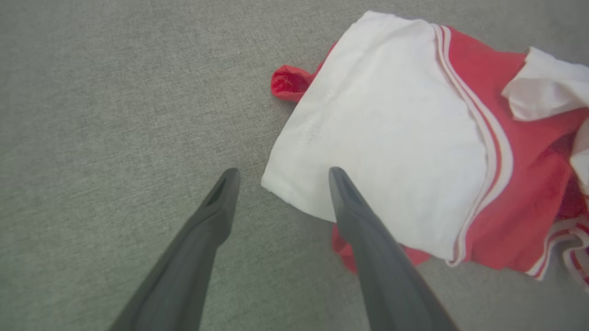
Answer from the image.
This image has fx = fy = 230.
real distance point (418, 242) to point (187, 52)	187 mm
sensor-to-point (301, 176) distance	123 mm
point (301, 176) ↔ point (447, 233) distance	83 mm
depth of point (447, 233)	116 mm
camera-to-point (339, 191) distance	89 mm
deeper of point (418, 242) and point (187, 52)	point (187, 52)
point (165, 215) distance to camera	123 mm
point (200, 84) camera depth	149 mm
